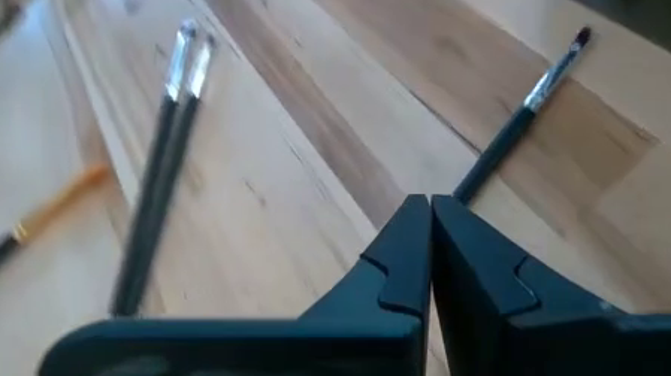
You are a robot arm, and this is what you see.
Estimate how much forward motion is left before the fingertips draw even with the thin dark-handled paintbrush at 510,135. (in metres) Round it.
Approximately 0.06 m.
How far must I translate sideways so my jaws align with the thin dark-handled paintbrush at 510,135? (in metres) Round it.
Close to 0.03 m to the right.
